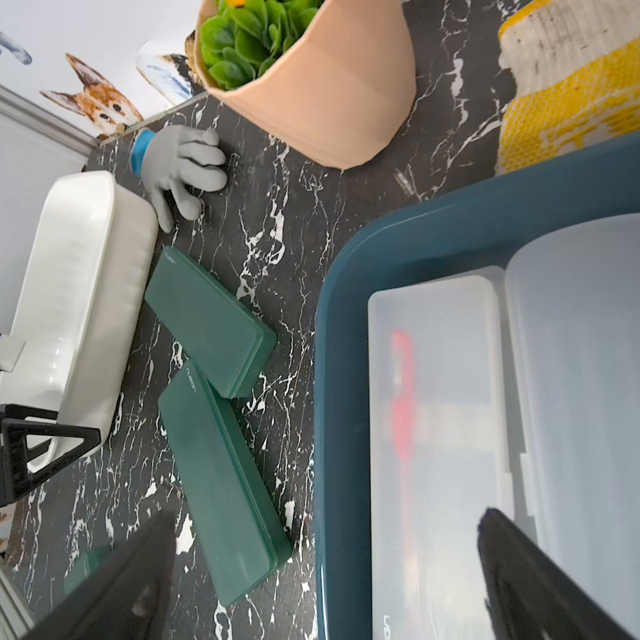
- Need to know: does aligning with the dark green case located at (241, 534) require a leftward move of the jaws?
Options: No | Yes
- Yes
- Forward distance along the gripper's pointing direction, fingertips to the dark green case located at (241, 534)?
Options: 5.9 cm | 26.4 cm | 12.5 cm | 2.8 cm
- 12.5 cm
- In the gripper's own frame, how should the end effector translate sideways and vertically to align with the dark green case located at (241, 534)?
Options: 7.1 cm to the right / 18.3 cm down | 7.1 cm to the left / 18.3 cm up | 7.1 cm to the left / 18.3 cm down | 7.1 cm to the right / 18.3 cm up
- 7.1 cm to the left / 18.3 cm down
